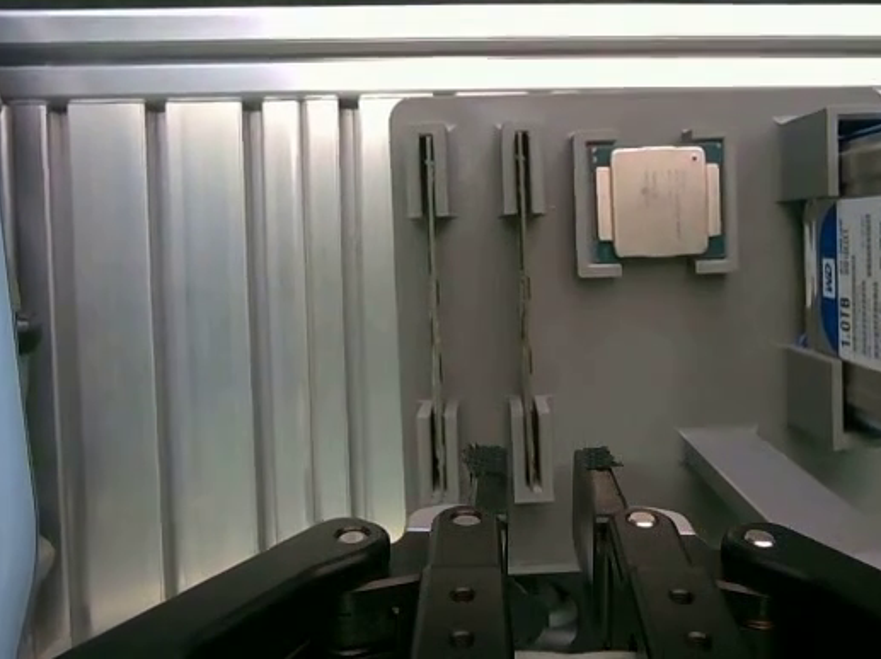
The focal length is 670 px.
width of the square silver processor at (x=660, y=183): 1.5 inches.
the square silver processor at (x=660, y=183) depth from viewpoint: 10.3 inches.
